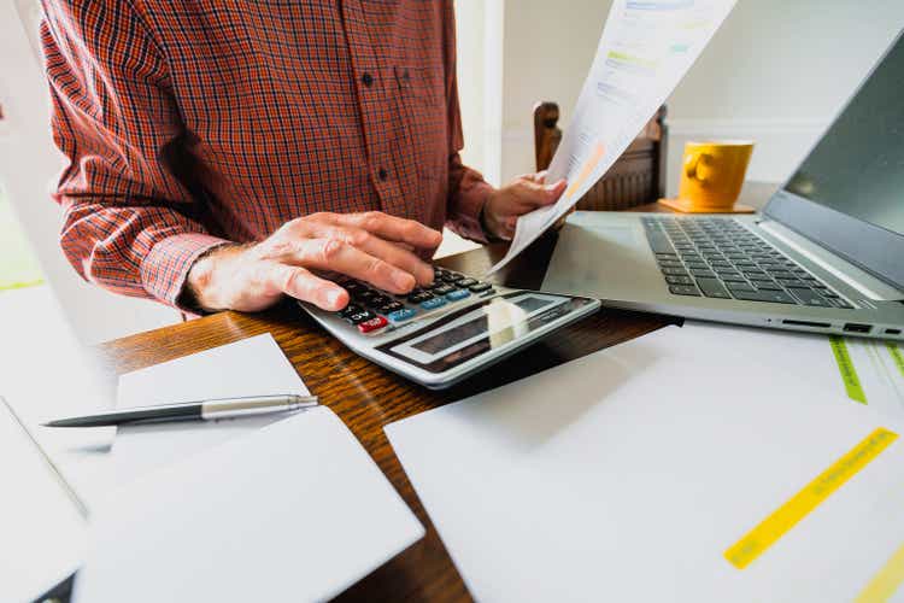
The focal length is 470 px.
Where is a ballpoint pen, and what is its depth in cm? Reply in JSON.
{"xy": [189, 411], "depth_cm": 22.6}
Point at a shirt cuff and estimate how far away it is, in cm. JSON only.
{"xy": [174, 264], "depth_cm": 37.2}
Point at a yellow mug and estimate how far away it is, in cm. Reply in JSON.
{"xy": [714, 174], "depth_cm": 56.9}
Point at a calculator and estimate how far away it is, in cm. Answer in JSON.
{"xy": [446, 325], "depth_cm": 26.4}
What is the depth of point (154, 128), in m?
0.399
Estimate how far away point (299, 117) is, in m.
0.451
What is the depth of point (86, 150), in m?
0.419
